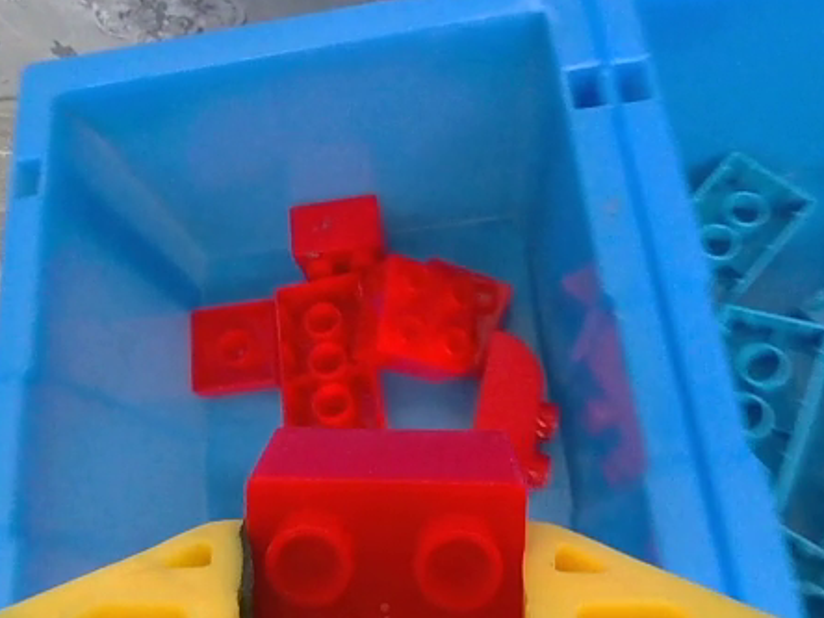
If the wrist camera were rolled a half turn about its viewing axis before the shot, which side of the small red plastic brick @ <236, 351> would the blue brick @ <752, 210> appear on, left or right?
=> left
Counting sideways only, which of the blue brick @ <752, 210> or the small red plastic brick @ <236, 351> sits farther from the left side of the frame?
=> the blue brick
Scanning the photo bottom row first and moving up, which gets encountered earlier, the blue brick @ <752, 210> or the small red plastic brick @ <236, 351>?
=> the small red plastic brick
Suppose the gripper picks items starting from the bottom of the frame and working up. Which of the small red plastic brick @ <236, 351> or the blue brick @ <752, 210> does it pick second?
=> the blue brick
